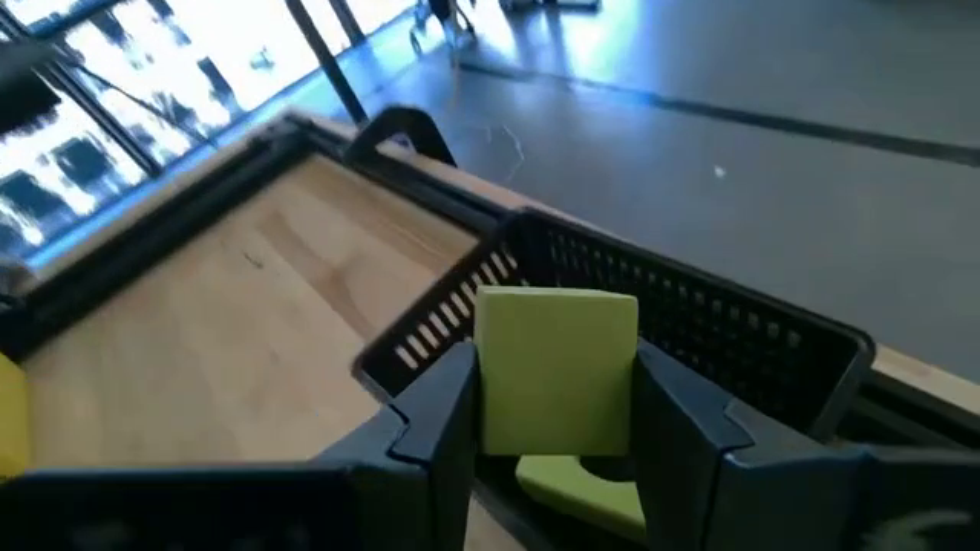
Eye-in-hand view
Relative to the camera, the lime green block at <558, 372> sits at a depth of 93 millimetres.
